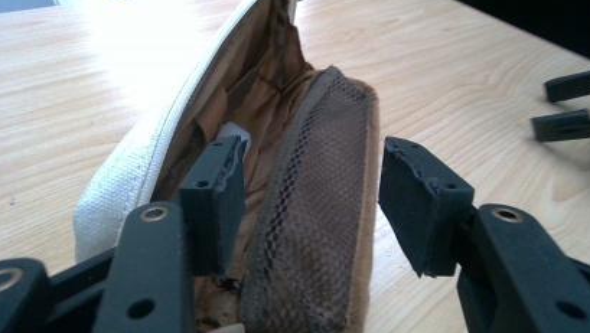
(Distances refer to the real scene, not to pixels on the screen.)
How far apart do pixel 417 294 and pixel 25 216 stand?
0.25 metres

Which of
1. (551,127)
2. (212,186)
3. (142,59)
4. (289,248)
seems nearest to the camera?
(212,186)

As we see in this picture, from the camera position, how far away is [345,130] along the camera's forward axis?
204mm

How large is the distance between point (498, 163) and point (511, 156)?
0.02m

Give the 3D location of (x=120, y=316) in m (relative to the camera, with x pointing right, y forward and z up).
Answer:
(-0.027, 0.048, -0.023)

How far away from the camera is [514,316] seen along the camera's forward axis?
0.05 m

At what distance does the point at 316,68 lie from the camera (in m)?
0.34

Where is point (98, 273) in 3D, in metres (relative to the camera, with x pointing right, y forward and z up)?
(-0.044, 0.069, -0.024)

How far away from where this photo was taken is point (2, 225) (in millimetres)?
189

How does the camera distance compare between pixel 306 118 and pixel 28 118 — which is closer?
pixel 306 118

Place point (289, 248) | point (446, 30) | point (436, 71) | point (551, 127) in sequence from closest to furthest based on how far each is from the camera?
1. point (289, 248)
2. point (551, 127)
3. point (436, 71)
4. point (446, 30)

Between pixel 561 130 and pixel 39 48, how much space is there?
50.3 centimetres

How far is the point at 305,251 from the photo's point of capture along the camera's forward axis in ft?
0.47

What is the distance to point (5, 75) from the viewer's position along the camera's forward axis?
0.28 metres

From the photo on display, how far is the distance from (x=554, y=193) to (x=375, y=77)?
0.629 feet

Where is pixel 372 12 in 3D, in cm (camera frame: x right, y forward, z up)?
(11.4, 45.5, 22.5)

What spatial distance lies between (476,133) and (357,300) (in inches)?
9.02

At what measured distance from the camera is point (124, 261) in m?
0.06

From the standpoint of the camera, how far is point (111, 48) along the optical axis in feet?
1.07

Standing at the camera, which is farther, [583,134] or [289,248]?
[583,134]

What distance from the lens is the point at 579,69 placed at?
0.40m

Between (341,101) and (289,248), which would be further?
(341,101)

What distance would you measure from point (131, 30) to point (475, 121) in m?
0.38
